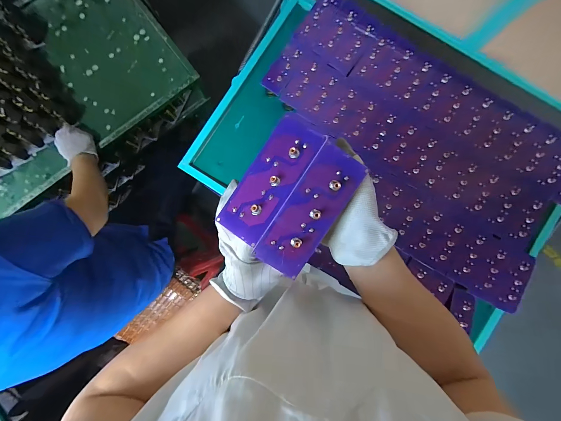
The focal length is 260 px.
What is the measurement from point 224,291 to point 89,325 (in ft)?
1.314

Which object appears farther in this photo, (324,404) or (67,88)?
(67,88)

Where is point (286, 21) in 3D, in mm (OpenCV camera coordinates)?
(15, -497, 672)

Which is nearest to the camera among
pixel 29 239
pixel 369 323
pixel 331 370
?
pixel 331 370

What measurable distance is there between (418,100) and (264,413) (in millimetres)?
673

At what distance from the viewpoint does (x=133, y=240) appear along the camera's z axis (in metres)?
0.651

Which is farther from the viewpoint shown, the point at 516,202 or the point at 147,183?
the point at 147,183

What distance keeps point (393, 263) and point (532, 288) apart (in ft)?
6.867

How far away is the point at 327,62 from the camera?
2.008 ft

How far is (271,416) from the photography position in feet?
0.520

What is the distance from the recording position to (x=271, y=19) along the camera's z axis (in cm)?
67.4

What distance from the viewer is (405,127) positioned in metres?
0.597

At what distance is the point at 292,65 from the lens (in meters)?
0.612

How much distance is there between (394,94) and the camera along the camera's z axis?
0.601 meters

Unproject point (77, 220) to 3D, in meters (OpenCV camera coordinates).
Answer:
(-0.392, 0.020, 0.494)

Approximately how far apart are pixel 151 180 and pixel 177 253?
263 mm

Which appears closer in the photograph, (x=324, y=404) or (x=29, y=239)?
(x=324, y=404)

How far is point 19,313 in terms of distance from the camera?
1.317 feet

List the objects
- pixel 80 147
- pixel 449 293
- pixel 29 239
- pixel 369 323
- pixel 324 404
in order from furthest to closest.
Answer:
pixel 80 147
pixel 449 293
pixel 29 239
pixel 369 323
pixel 324 404

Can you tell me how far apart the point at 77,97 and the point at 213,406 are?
98.3 centimetres

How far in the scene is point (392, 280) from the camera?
28.5cm

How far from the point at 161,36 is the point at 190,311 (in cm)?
87.1

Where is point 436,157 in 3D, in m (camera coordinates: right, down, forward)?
(0.365, -0.123, 0.598)
